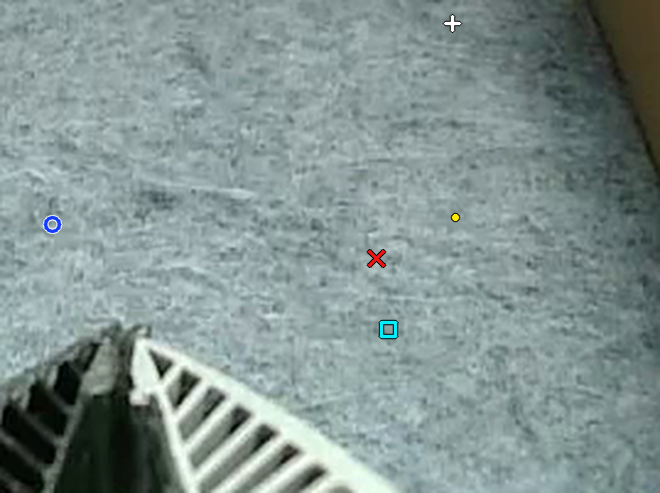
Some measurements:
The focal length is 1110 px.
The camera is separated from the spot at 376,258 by 22.1 centimeters.
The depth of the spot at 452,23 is 25.9 centimeters.
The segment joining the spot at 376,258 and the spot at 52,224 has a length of 6.5 centimeters.
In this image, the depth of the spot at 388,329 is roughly 21.3 centimeters.
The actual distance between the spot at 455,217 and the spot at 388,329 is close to 3.1 centimeters.
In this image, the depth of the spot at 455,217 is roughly 22.9 centimeters.
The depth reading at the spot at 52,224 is 21.6 centimeters.
